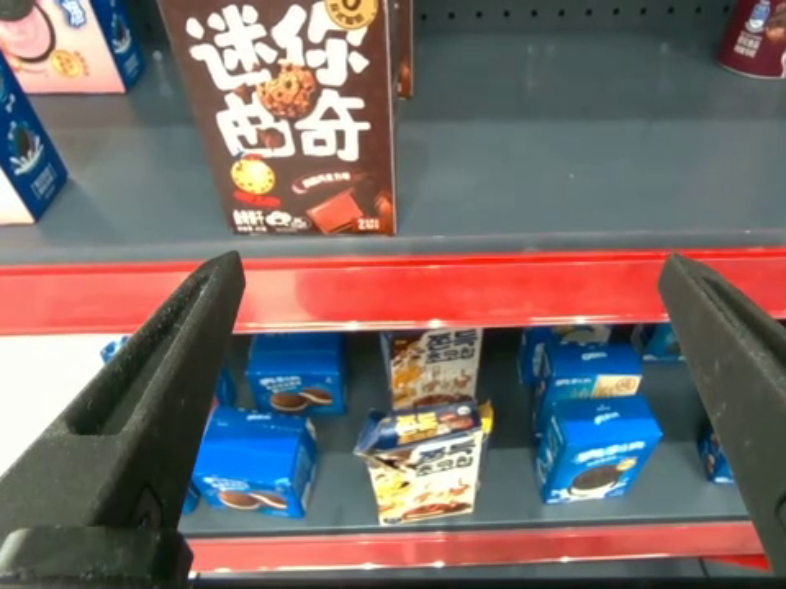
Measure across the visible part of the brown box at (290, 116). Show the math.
True size ≈ 9.8 cm
Opposite edges: (195, 116), (392, 116)
Size in pixels = 392 - 195 = 197 px
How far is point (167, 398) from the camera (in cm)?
8.5
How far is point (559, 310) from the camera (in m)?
0.292
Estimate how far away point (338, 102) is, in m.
0.250
